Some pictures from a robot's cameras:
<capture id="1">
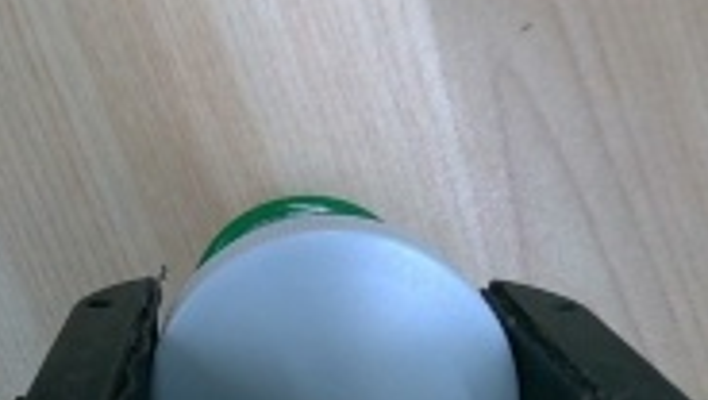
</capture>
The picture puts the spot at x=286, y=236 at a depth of 3.3 inches.
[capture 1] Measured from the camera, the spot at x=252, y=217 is 6.1 inches away.
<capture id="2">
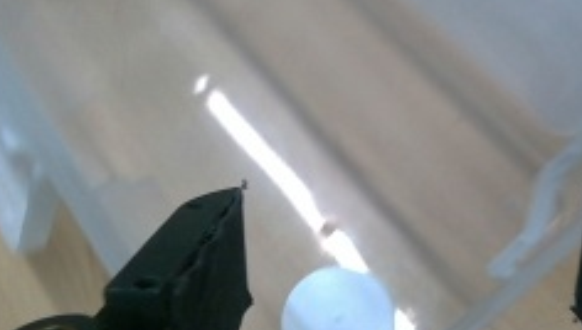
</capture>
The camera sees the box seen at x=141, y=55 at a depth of 12.5 inches.
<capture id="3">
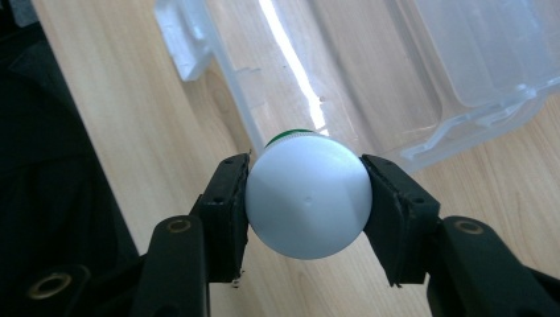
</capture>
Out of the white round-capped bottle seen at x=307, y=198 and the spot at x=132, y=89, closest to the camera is the white round-capped bottle seen at x=307, y=198.
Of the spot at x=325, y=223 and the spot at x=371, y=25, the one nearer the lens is the spot at x=325, y=223.
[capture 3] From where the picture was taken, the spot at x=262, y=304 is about 10.7 inches away.
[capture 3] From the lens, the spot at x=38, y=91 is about 13.3 inches away.
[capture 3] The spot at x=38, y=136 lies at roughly 11.7 inches from the camera.
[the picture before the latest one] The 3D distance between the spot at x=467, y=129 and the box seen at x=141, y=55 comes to 7.3 inches.
